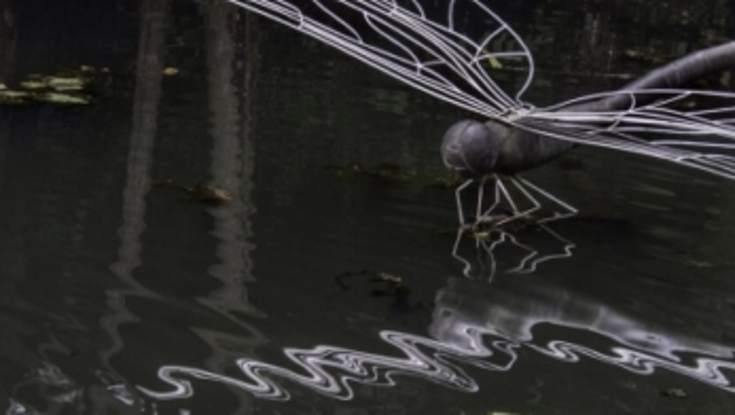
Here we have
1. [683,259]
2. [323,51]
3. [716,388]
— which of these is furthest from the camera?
[323,51]

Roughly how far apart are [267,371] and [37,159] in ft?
6.80

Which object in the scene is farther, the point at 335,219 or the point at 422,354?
the point at 335,219

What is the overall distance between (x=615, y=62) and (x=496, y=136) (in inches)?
127

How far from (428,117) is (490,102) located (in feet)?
5.15

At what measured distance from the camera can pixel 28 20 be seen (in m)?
9.20

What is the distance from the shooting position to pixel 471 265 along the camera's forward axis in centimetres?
606

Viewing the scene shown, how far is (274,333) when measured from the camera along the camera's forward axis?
524cm

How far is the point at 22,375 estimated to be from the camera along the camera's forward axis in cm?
476

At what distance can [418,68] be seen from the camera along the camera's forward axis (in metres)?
6.07

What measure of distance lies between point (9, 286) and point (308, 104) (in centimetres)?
262

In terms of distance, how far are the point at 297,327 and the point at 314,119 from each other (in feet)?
7.73

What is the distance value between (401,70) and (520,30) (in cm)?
410

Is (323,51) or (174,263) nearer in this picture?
(174,263)

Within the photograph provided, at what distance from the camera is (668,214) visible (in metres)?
6.62

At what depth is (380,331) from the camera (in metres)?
5.39

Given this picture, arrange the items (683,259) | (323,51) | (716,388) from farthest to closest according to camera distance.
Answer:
(323,51) → (683,259) → (716,388)

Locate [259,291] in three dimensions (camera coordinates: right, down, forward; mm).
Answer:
(-312, 242, 5563)

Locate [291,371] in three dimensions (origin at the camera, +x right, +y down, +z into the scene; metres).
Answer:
(-0.20, 0.42, 4.98)

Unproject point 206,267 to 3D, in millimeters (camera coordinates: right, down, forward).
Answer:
(-477, 179, 5716)

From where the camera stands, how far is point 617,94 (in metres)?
6.05

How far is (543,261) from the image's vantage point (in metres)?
6.16

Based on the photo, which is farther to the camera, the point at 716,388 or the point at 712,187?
the point at 712,187
